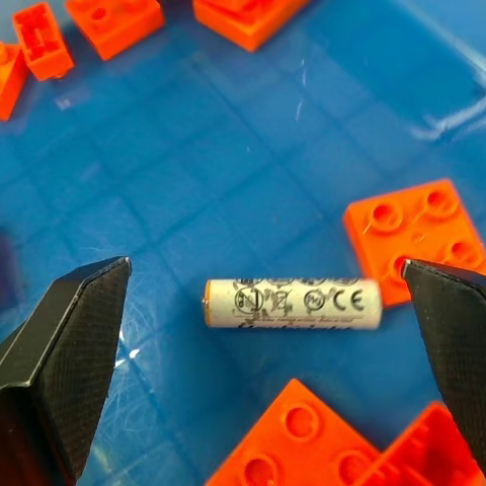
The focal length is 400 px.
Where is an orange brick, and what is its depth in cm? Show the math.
Pixel: (419, 239)
Opposite edges: (358, 259), (473, 224)
Size in the image = √((473 - 358)² + (259 - 224)²) = 120 px
True size ≈ 3.3 cm
Depth = focal length × true size / size in the image = 400 × 3.3 / 120 = 11.0 cm
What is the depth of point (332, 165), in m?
0.135
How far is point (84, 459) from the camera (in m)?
0.068
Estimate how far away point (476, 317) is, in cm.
7.1
